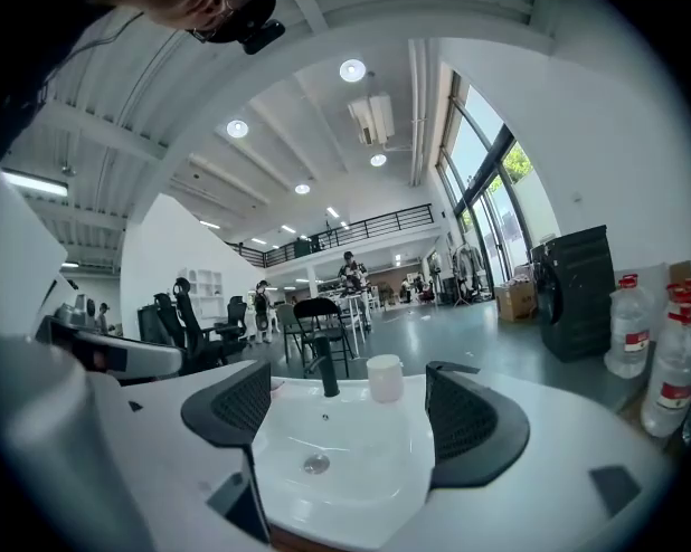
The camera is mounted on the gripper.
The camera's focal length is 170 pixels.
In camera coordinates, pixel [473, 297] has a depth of three hundred forty-seven centimetres.
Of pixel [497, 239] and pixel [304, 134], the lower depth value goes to pixel [497, 239].
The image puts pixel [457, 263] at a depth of three hundred sixty-nine centimetres.
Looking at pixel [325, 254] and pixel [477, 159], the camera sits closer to pixel [477, 159].
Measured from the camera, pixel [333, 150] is four hundred ninety-eight centimetres away.
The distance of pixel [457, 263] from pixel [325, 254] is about four hundred thirty-four centimetres.
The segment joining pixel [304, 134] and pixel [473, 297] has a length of six hundred forty-seven centimetres.
